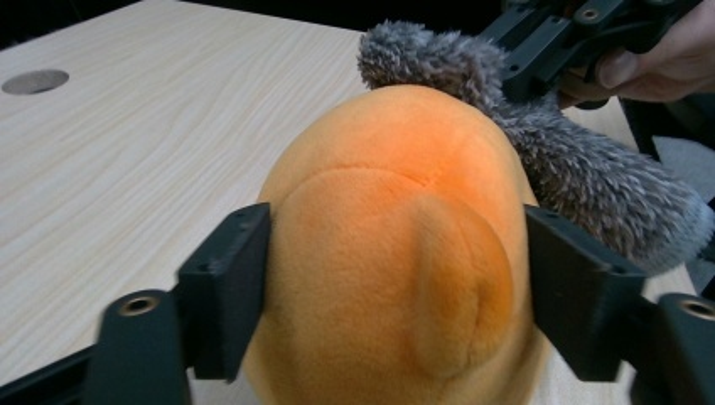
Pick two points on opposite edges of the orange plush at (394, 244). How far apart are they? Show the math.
Actual span ≈ 5.9 cm
Edge pixels: (270, 244), (526, 244)
Span in the image = 526 − 270 = 256 px
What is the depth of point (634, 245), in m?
0.120
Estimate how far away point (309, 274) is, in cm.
8.0
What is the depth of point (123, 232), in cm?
21.0
